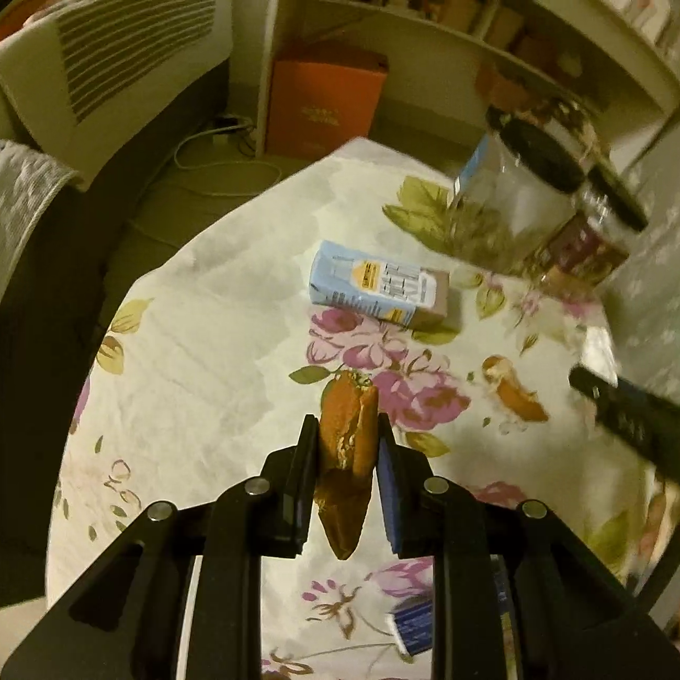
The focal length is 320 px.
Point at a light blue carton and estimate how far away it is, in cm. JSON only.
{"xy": [379, 285], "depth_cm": 26.8}
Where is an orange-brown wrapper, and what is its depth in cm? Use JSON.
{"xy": [348, 445], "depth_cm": 10.3}
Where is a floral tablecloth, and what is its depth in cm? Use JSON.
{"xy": [206, 335], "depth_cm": 24.4}
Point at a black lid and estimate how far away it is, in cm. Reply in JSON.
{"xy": [542, 155], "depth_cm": 19.9}
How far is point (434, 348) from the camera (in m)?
0.284
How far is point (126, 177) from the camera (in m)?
0.462
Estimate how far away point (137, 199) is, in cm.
54.1
